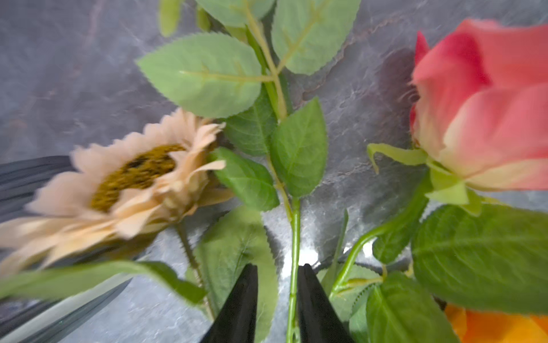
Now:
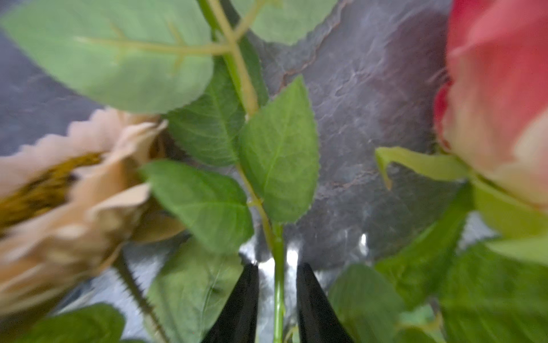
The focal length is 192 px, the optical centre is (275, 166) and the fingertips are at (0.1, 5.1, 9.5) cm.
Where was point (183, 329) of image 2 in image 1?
[218, 287]
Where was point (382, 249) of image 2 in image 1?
[376, 224]
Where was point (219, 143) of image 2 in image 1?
[256, 139]
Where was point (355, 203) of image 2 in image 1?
[354, 187]
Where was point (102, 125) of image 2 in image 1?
[169, 126]
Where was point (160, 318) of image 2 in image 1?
[202, 275]
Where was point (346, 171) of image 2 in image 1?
[347, 163]
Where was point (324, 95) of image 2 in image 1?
[331, 107]
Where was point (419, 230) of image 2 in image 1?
[403, 208]
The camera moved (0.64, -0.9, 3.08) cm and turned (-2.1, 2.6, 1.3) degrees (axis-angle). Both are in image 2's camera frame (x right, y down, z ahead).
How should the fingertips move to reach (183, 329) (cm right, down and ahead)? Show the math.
Same point in image 1: (218, 287)
Lens distortion: small
Without the rotation = (218, 287) rotated by (2.1, -2.6, -1.3) degrees = (212, 280)
Parallax in y = 280 - 329 = -49 px
Pixels from centre = 280 - 166 = 114 px
Depth = (focal length × move down - pixels from centre × move ahead) / parallax = (192 × (-0.9) - 114 × 3.08) / (-49) = (-172.8 - 351.12) / (-49) = -523.92 / (-49) = 10.7 cm
Right of the camera ≈ -5.1 cm
Down from the camera ≈ 8.5 cm
Offset = (right, down, depth) - fingertips = (-5.1, 8.5, 10.7) - (0.1, 5.1, 9.5) = (-5.2, 3.4, 1.2) cm
Would the fingertips close on that exact spot? no
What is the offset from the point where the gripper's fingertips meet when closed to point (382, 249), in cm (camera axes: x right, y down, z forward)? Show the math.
Same point in image 1: (376, 224)
Lens distortion: small
Without the rotation = (376, 224) rotated by (2.1, -2.6, -1.3) degrees = (365, 213)
Parallax in y = 213 - 249 = -36 px
Pixels from centre = 213 - 166 = 47 px
Depth = (focal length × move down - pixels from centre × move ahead) / parallax = (192 × (-0.9) - 47 × 3.08) / (-36) = (-172.8 - 144.76) / (-36) = -317.56 / (-36) = 8.8 cm
Right of the camera ≈ 4.9 cm
Down from the camera ≈ 3.6 cm
Offset = (right, down, depth) - fingertips = (4.9, 3.6, 8.8) - (0.1, 5.1, 9.5) = (4.8, -1.5, -0.7) cm
Would the fingertips close on that exact spot? maybe
